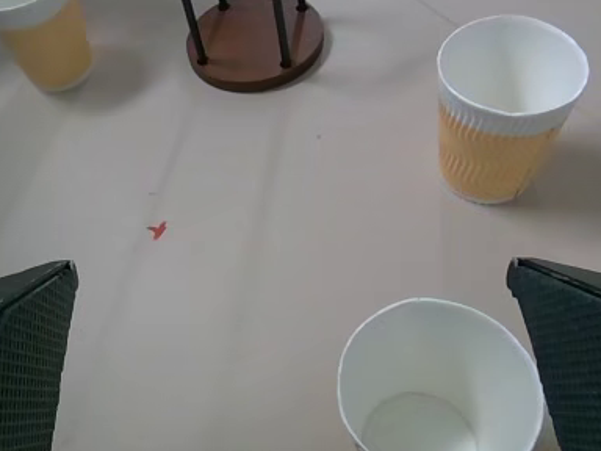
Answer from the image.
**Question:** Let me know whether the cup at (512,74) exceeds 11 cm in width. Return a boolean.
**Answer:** false

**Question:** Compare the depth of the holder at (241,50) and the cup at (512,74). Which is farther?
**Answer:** I think the holder.

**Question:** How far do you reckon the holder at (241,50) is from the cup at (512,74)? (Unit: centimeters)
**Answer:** ~19.2 cm

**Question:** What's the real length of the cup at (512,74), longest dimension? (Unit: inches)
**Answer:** I'd put the cup at (512,74) at 3.9 in.

